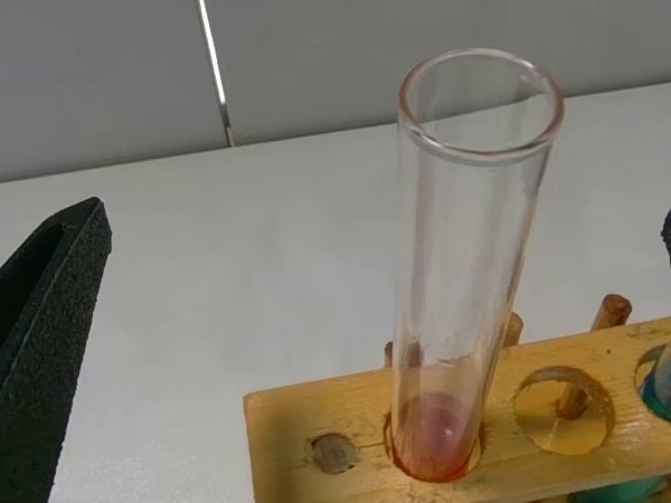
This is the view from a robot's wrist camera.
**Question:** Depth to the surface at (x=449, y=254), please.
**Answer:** It's 9.9 centimeters away.

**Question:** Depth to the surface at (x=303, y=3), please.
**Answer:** It's 30.9 centimeters away.

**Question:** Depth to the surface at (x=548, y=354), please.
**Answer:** It's 17.5 centimeters away.

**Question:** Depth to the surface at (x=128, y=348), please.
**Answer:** It's 28.9 centimeters away.

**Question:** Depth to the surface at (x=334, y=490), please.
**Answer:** It's 15.9 centimeters away.

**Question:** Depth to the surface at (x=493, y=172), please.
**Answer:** It's 8.6 centimeters away.

